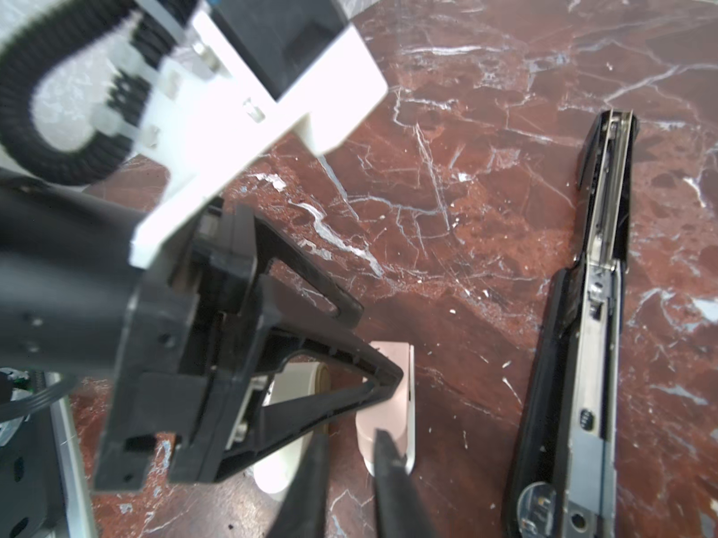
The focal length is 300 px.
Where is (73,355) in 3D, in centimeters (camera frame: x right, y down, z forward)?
(-8.4, 2.4, 8.6)

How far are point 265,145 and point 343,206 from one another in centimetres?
19.7

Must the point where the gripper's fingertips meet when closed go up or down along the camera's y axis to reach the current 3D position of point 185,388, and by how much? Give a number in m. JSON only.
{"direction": "up", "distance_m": 0.022}

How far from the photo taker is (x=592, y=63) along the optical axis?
1.065 ft

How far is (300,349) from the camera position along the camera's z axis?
0.094 meters

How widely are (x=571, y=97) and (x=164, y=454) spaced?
43.8cm

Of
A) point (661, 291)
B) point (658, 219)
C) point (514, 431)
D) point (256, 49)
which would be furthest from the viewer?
point (658, 219)

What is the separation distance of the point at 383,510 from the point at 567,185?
26.4 cm

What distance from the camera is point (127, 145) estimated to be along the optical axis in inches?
3.19

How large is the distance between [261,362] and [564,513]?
0.126 m

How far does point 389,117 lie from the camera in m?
0.340

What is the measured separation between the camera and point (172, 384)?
3.00 inches

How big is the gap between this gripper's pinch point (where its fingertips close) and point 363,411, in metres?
0.053

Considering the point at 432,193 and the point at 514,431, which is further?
the point at 432,193

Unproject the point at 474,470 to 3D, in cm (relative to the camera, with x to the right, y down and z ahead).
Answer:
(5.9, 9.7, 15.7)

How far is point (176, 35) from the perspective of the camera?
0.075m

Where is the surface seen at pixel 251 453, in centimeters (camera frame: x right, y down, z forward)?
(-3.8, 6.1, 10.4)

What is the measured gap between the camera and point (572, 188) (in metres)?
0.244

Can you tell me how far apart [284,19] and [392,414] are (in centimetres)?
14.3

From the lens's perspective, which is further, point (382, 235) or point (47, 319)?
point (382, 235)

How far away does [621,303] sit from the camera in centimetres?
16.1

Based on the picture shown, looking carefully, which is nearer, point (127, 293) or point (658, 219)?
point (127, 293)

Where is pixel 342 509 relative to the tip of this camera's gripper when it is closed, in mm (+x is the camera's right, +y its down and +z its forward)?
(-4, 66, 63)

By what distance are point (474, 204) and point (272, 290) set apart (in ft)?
0.685

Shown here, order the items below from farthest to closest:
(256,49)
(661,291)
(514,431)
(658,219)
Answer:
(658,219) > (661,291) > (514,431) > (256,49)

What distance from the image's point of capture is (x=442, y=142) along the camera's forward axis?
11.87 inches

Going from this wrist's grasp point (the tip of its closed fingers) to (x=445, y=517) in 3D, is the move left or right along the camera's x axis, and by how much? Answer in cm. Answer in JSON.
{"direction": "right", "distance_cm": 4.7}
